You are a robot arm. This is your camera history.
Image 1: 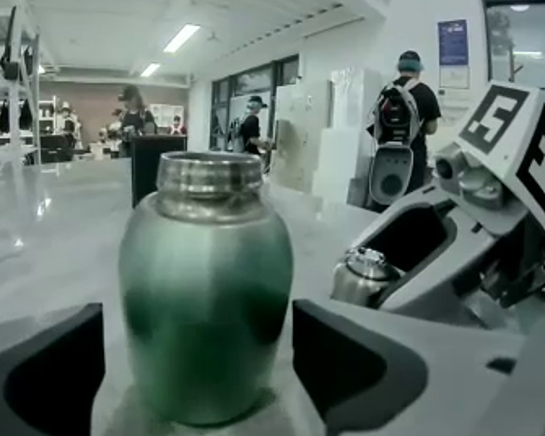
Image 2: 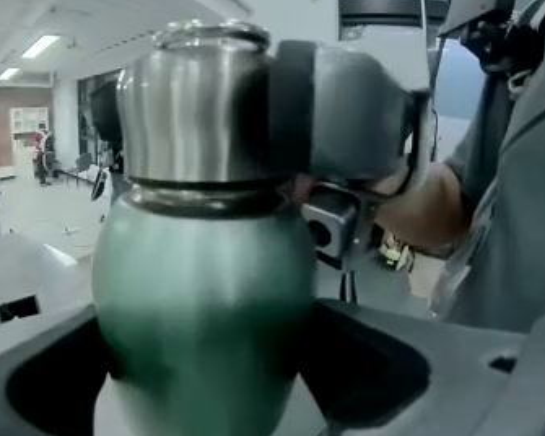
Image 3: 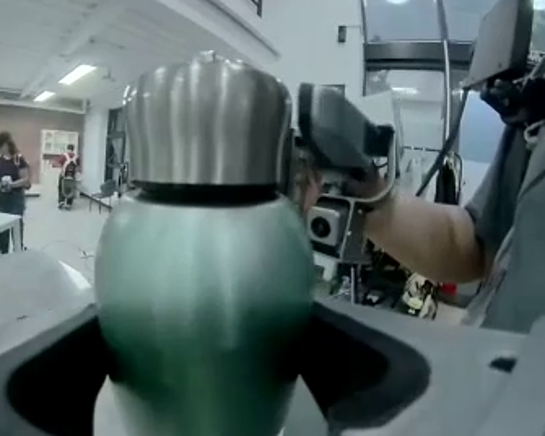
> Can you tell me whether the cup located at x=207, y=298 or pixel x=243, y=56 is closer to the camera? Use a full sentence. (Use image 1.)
For the cup located at x=207, y=298 versus pixel x=243, y=56, closer to the camera is the cup located at x=207, y=298.
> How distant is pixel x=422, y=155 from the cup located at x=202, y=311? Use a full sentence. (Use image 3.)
The cup located at x=202, y=311 and pixel x=422, y=155 sit about 9.9 feet from each other.
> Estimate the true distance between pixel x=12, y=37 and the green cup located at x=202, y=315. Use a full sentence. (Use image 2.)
Measured point to point, pixel x=12, y=37 and the green cup located at x=202, y=315 are 14.3 feet apart.
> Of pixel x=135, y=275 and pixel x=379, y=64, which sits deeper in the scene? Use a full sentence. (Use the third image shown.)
Of pixel x=135, y=275 and pixel x=379, y=64, the one sitting further away is pixel x=379, y=64.
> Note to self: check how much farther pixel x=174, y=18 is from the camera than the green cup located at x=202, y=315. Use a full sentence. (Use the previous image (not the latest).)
Pixel x=174, y=18 is farther from the camera than the green cup located at x=202, y=315 by 7.7 feet.
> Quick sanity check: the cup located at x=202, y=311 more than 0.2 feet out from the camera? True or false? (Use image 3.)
true
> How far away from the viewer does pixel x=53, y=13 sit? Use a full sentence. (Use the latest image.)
The camera is separated from pixel x=53, y=13 by 4.2 feet.
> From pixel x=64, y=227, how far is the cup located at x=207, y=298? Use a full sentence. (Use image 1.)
The straight-line distance between pixel x=64, y=227 and the cup located at x=207, y=298 is 1.0 feet.
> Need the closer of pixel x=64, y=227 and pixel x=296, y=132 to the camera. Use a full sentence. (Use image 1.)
Comparing pixel x=64, y=227 and pixel x=296, y=132, the smaller distance from the camera belongs to pixel x=64, y=227.
